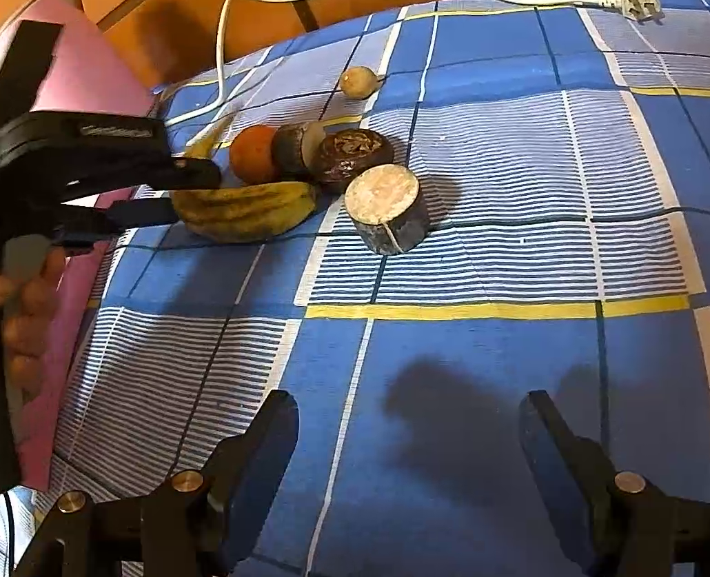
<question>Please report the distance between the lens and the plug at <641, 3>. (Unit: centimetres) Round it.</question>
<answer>23 cm</answer>
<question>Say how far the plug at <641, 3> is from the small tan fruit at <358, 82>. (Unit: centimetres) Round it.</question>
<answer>25 cm</answer>
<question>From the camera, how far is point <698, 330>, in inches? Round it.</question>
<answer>5 in</answer>
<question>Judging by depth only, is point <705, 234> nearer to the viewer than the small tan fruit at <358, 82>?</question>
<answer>Yes</answer>
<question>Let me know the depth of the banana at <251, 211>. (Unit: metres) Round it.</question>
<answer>0.23 m</answer>
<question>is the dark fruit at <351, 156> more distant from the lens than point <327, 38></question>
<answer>No</answer>
